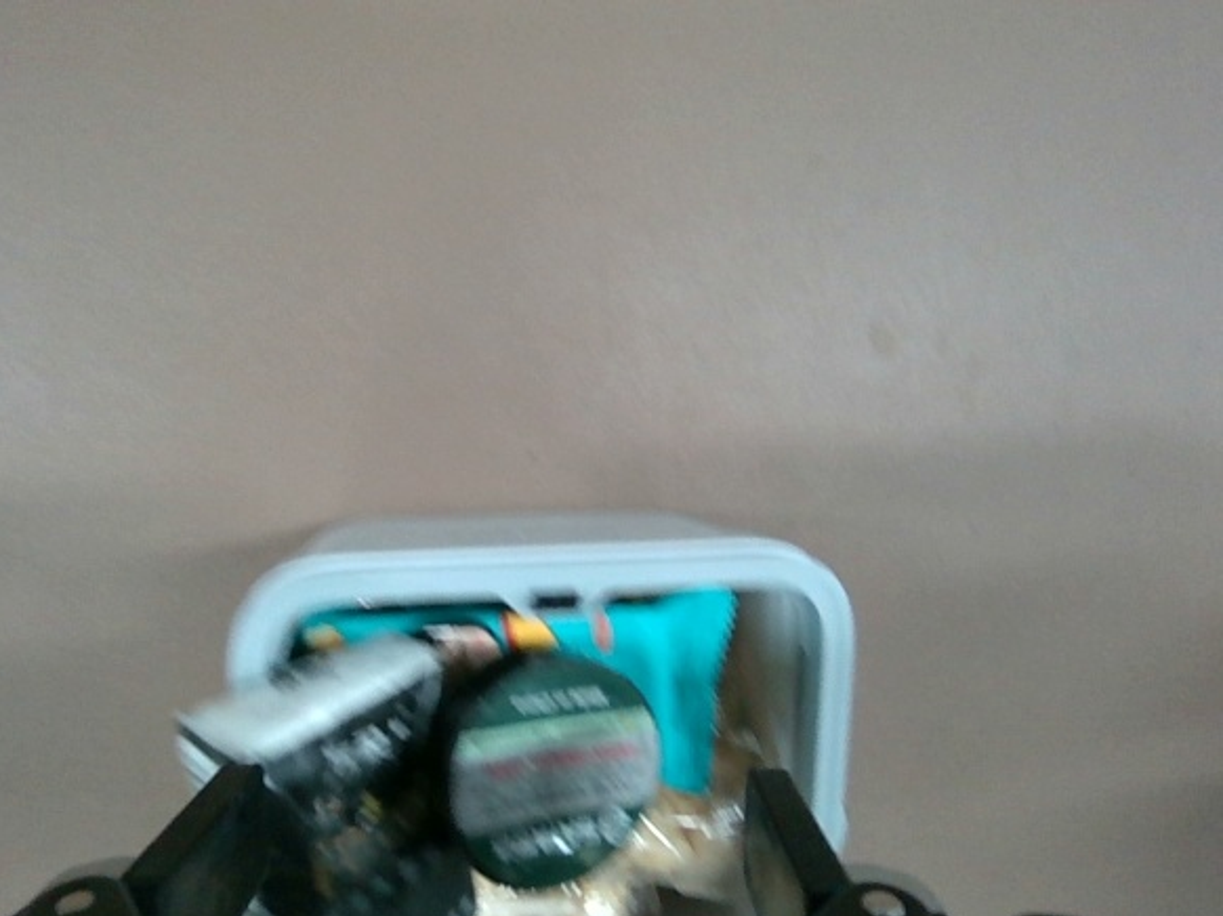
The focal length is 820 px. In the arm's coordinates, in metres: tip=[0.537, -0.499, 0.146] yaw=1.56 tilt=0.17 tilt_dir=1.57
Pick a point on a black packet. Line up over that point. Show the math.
Black packet: pixel (351, 822)
Spot straight below the gripper: (498, 787)
Gap right in the image ≈ -0.031 m
Gap up in the image ≈ -0.002 m
Image right, in the arm's axes = (cos(yaw), sin(yaw)) = (cos(1.56), sin(1.56)) = (0.011, 1.000)
Image up, in the arm's axes = (-sin(yaw), cos(yaw)) = (-1.000, 0.011)
Move = gap right × image right + gap up × image up = -0.031 × (0.011, 1.000) + (-0.002) × (-1.000, 0.011) = (0.002, -0.031) m
Goal = tip + move = (0.537, -0.499) + (0.002, -0.031) = (0.539, -0.530) m
Distance to move = √(0.002² + (-0.031)²) = 0.031 m
Lined up already (within 0.02 m)? 0.031 ≥ 0.02, so no
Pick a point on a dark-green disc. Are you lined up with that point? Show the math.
Dark-green disc: pixel (551, 765)
Spot straight below the gripper: (498, 787)
Gap right in the image ≈ 0.013 m
Gap up in the image ≈ 0.002 m
Image right, in the arm's axes = (cos(yaw), sin(yaw)) = (cos(1.56), sin(1.56)) = (0.011, 1.000)
Image up, in the arm's axes = (-sin(yaw), cos(yaw)) = (-1.000, 0.011)
Move = gap right × image right + gap up × image up = 0.013 × (0.011, 1.000) + 0.002 × (-1.000, 0.011) = (-0.002, 0.013) m
Goal = tip + move = (0.537, -0.499) + (-0.002, 0.013) = (0.535, -0.486) m
Distance to move = √((-0.002)² + 0.013²) = 0.013 m
Lined up (within 0.02 m)? 0.013 < 0.02, so yes
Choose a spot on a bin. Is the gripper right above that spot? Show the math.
Bin: pixel (812, 629)
Spot straight below the gripper: (498, 787)
Gap right in the image ≈ 0.083 m
Gap up in the image ≈ 0.027 m
Image right, in the arm's axes = (cos(yaw), sin(yaw)) = (cos(1.56), sin(1.56)) = (0.011, 1.000)
Image up, in the arm's axes = (-sin(yaw), cos(yaw)) = (-1.000, 0.011)
Move = gap right × image right + gap up × image up = 0.083 × (0.011, 1.000) + 0.027 × (-1.000, 0.011) = (-0.026, 0.083) m
Goal = tip + move = (0.537, -0.499) + (-0.026, 0.083) = (0.511, -0.416) m
Distance to move = √((-0.026)² + 0.083²) = 0.087 m
Lined up (within 0.02 m)? 0.087 ≥ 0.02, so no
